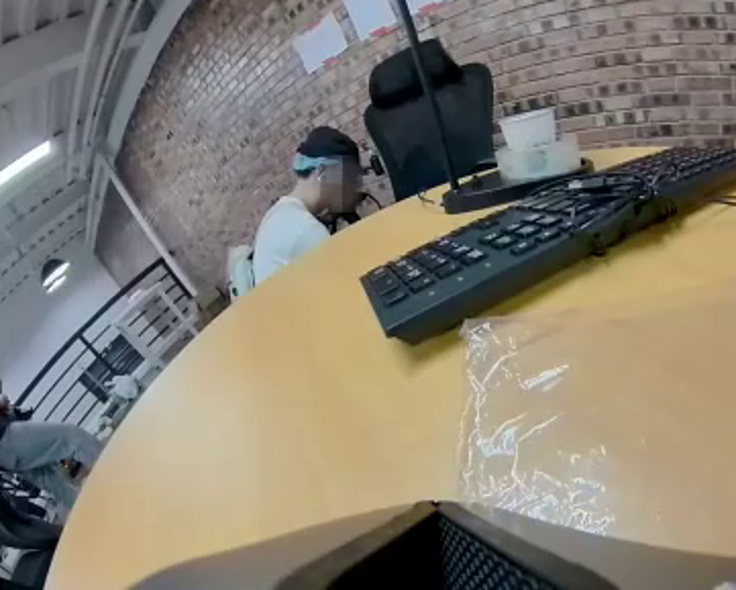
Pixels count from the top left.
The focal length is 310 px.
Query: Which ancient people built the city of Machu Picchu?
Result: The Inca built Machu Picchu.
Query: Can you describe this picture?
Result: A round-edged wooden-topped table holds a dark keyboard, tangled cables and a clear plastic bag, while a person in a black cap sits beyond it in a room with a brick wall.
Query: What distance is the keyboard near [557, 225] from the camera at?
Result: 19.2 cm
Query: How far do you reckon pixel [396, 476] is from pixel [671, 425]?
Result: 12.0 cm
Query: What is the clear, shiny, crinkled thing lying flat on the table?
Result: It looks like a clear plastic bag or wrapper.
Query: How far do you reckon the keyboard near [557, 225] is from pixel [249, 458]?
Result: 26.7 cm
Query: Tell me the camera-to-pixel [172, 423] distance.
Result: 29.9 cm
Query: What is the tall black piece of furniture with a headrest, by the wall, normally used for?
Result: It is an office chair, used for sitting at a desk.
